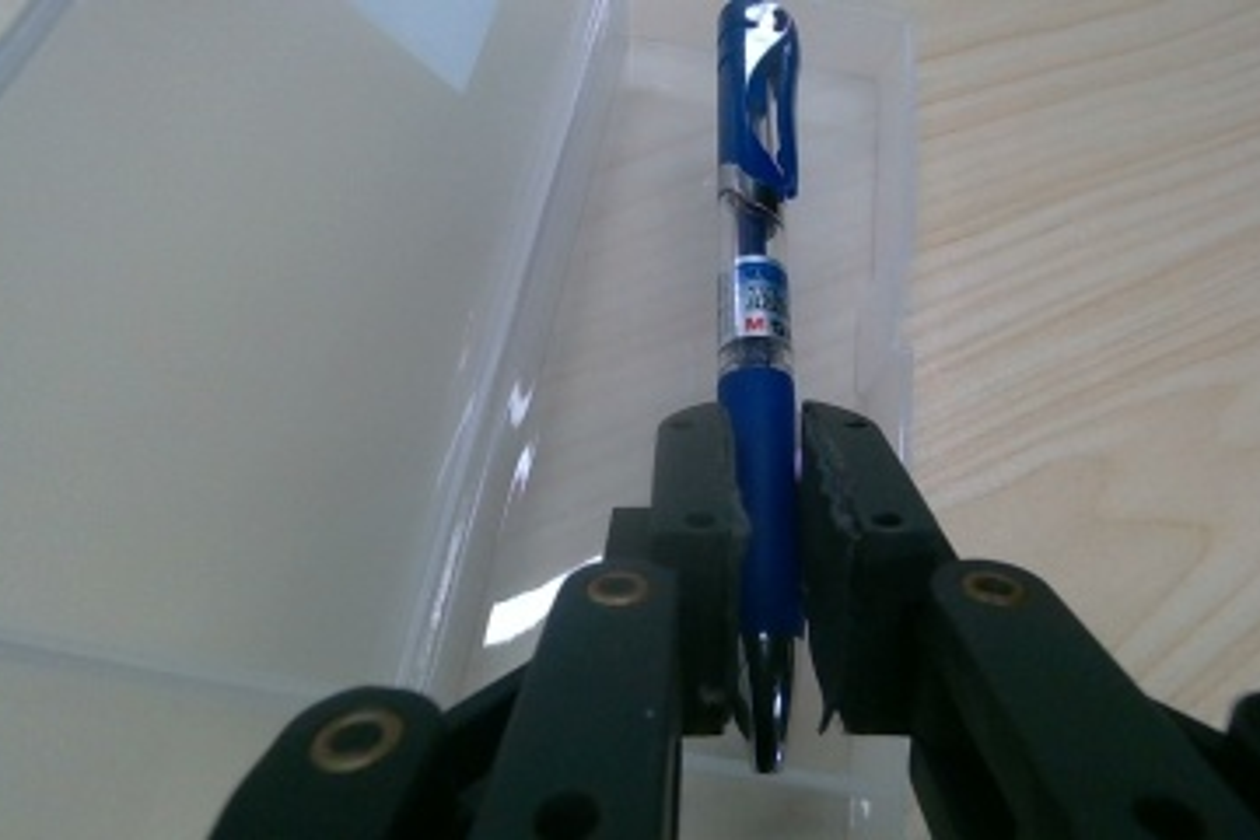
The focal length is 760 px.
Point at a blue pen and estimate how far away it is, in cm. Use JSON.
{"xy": [764, 568], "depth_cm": 9.4}
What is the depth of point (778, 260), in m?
0.12
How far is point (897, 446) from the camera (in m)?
0.15
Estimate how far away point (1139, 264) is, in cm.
18.1
